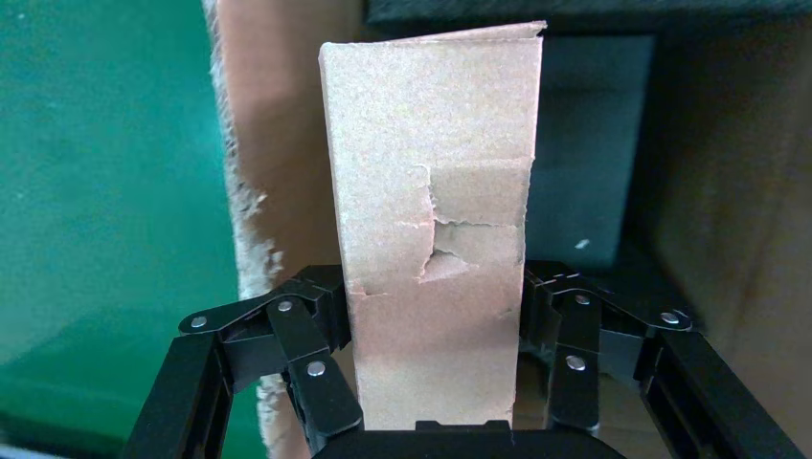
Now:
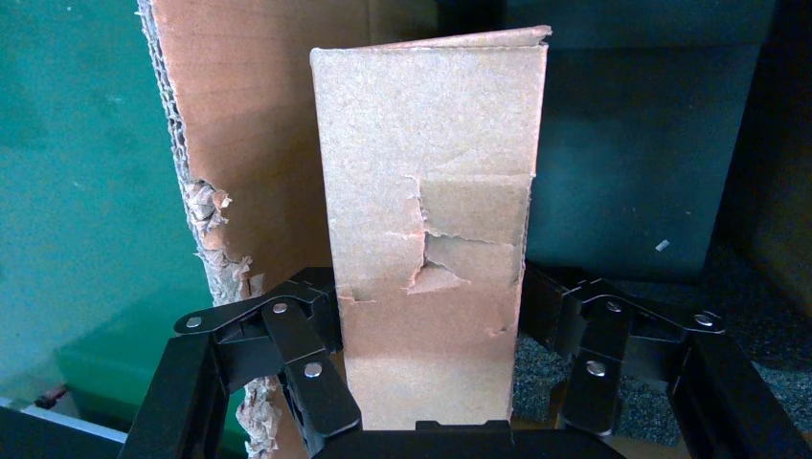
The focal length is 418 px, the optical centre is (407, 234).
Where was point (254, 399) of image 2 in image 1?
hidden
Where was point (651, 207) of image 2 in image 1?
[571, 210]
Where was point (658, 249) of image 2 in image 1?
[578, 247]
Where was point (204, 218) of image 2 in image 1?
[238, 206]
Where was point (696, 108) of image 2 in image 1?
[600, 133]
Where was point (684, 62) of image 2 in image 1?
[589, 97]
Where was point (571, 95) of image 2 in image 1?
hidden
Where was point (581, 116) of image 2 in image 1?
hidden
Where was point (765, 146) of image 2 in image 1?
[655, 163]
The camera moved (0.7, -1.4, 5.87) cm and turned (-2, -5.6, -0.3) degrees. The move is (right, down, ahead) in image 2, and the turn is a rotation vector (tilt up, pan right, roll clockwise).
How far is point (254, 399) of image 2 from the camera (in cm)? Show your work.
Same point in image 1: hidden, so can't triangulate
Estimated depth ~ 15.7 cm
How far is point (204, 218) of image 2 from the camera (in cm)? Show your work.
Same point in image 1: (238, 206)
Lens distortion: small
With the camera's turn undone = (238, 206) rotated by (2, 5.6, 0.3) degrees = (284, 192)
Disparity in x = 284 - 204 = 80 px
Pixels from centre = 284 - 407 = -123 px
Depth = (focal length * move right - pixels from centre * move ahead) / disparity = (418 * 0.7 - (-123) * 5.87) / 80 = (292.6 - (-722.01)) / 80 = 1014.61 / 80 = 12.7 cm
